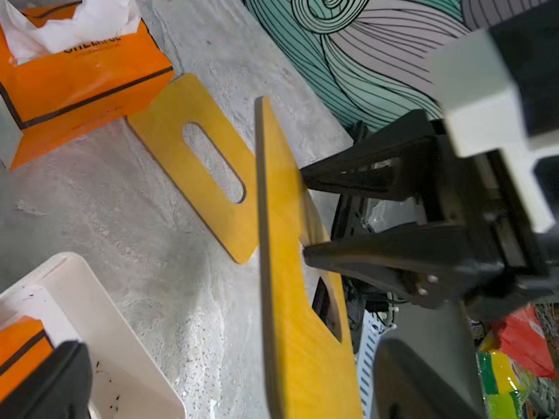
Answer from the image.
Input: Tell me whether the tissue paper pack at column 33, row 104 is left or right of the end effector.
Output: left
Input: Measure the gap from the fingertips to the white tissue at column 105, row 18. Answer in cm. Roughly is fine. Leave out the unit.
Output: 26
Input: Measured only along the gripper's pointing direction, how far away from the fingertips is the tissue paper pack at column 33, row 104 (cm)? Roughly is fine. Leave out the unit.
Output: 17
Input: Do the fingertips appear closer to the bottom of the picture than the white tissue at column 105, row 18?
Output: yes
